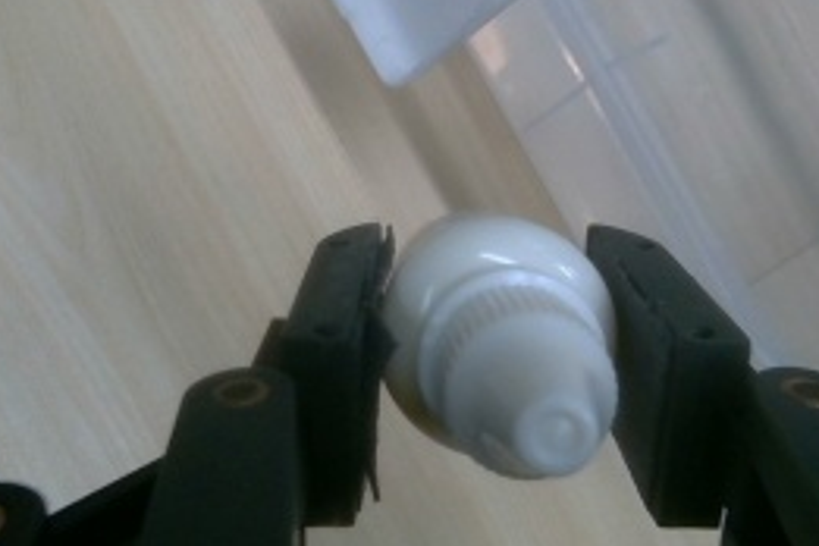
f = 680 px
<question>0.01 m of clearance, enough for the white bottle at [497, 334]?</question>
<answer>Nope</answer>
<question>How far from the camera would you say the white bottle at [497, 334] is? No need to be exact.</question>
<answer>Roughly 7 cm</answer>
